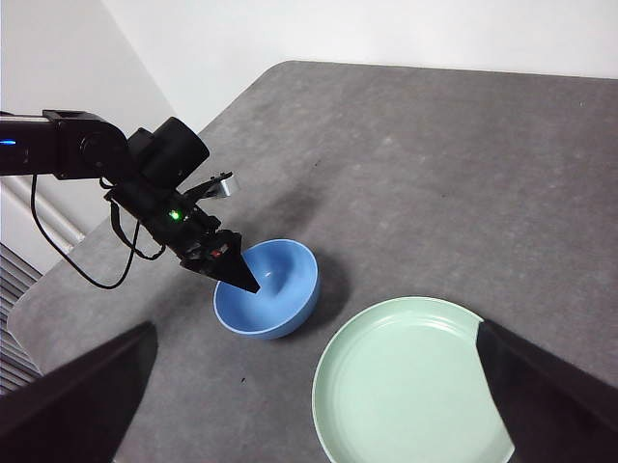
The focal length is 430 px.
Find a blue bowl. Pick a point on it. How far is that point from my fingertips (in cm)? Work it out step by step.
Where the fingertips would meet: at (320, 334), depth ~ 12.3 cm
Blue bowl: at (282, 264), depth ~ 57.4 cm
Forward = object depth - fingertip depth = 57.4 - 12.3 = 45.1 cm
Right of the fingertips ~ -4.6 cm
Down from the fingertips ~ 1.6 cm
Total distance = sqrt(forward**2 + right**2 + down**2) = sqrt(45.1**2 + (-4.6)**2 + 1.6**2) = 45.4 cm
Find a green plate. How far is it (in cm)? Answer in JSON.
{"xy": [402, 395], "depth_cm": 43.4}
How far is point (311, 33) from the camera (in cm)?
92.2
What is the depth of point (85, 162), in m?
0.399
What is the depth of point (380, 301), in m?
0.517
